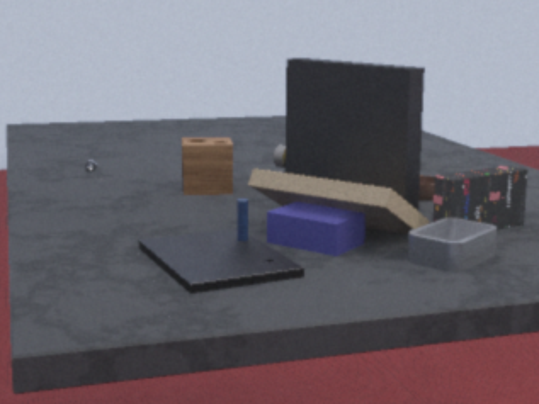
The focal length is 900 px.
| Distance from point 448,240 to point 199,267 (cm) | 26.4 |
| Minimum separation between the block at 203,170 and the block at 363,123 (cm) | 7.8 |
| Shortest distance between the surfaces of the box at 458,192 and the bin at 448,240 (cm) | 1.8 |
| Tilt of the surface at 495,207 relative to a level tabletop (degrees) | 90 |
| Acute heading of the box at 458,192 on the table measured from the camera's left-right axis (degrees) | 33 |
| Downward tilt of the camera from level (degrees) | 13 |
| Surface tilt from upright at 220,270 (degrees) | 89 |
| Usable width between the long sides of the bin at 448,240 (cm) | 4.7 |
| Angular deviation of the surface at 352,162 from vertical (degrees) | 0 |
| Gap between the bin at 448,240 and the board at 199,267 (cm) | 11.3 |
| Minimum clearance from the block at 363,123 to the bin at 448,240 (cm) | 6.8 |
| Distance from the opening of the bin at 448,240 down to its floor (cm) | 2.2 |
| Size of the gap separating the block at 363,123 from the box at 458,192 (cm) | 3.2 |
